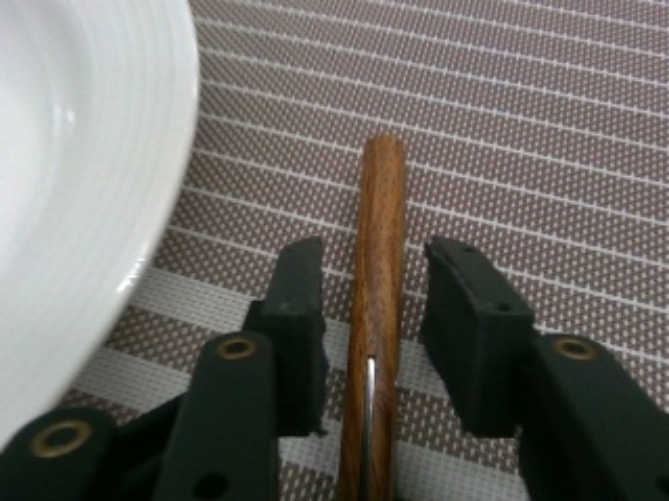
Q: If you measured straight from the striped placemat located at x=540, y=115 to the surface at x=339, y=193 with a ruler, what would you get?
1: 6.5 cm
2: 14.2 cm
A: 1: 6.5 cm
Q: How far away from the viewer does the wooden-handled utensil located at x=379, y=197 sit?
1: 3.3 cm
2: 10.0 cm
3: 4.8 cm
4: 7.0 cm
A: 2: 10.0 cm
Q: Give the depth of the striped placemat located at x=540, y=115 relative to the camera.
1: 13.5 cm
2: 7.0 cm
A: 1: 13.5 cm
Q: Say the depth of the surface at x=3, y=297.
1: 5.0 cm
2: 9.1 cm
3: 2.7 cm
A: 2: 9.1 cm
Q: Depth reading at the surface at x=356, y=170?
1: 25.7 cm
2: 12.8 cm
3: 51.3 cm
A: 2: 12.8 cm
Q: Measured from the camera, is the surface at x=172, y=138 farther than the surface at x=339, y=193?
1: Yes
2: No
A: 2: No
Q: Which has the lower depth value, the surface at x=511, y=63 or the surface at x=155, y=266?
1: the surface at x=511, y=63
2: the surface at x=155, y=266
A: 2: the surface at x=155, y=266
